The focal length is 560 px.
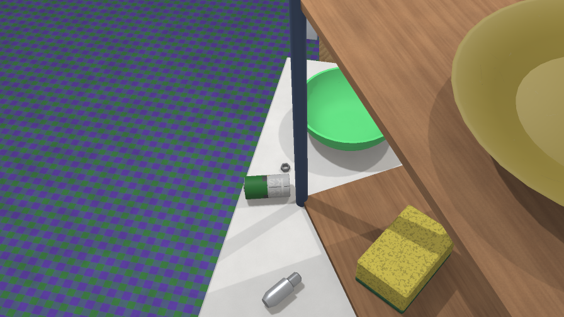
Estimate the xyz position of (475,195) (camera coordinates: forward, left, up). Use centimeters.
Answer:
(29.4, -10.2, -2.0)

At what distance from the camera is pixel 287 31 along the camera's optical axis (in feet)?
6.83

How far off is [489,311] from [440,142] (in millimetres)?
278

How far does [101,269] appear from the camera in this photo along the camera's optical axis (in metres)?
1.47

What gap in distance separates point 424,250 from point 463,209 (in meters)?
0.25

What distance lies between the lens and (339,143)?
2.043 feet

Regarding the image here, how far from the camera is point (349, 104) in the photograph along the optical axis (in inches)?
27.98

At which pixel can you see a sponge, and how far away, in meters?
[404,258], 0.522 meters

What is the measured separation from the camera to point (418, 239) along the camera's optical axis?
534mm

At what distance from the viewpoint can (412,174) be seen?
31.0 centimetres

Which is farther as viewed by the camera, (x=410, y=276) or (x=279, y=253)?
(x=279, y=253)

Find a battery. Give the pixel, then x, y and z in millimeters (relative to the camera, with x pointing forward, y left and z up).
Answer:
[267, 186], at (610, 16, -31)

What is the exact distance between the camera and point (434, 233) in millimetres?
538

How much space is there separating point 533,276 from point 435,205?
0.06 meters

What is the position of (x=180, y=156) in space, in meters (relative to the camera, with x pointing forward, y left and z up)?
(1.712, 0.311, 0.007)

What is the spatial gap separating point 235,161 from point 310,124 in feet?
3.38

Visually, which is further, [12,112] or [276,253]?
[12,112]

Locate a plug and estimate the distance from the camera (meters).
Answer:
(281, 290), 0.539 meters

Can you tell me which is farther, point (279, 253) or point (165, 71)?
point (165, 71)

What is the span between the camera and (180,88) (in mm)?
1907
